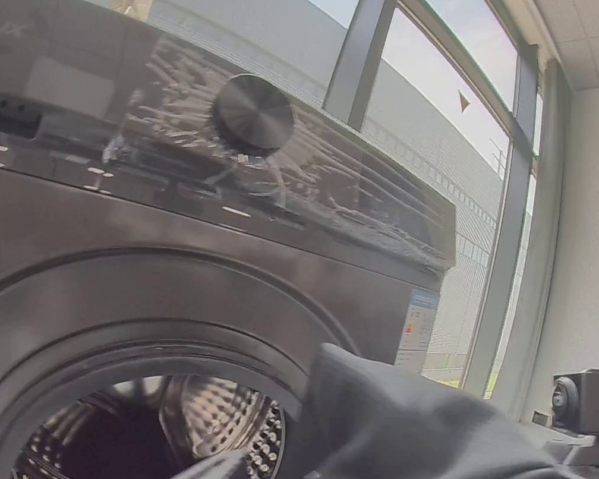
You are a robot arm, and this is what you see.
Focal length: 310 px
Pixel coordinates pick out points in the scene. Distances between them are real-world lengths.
[INFO] range point (216, 264) to point (324, 186): 0.10 m
[INFO] point (216, 264) z-depth: 0.22 m
[INFO] camera range to point (119, 360): 0.18 m
[INFO] point (441, 47) camera depth: 1.35 m
[INFO] depth of point (334, 99): 1.01 m
[INFO] camera-to-point (136, 302) distance: 0.19 m
